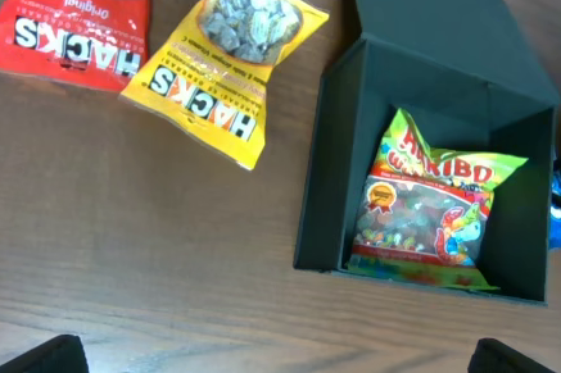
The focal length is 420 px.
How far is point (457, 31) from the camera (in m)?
0.371
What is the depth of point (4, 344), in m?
0.295
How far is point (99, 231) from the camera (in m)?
0.321
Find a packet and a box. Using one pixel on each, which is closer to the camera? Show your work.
Packet: at (426, 205), depth ≈ 37.6 cm
Box: at (440, 62), depth ≈ 33.5 cm
Depths: 33.5 < 37.6
Closer to the camera: box
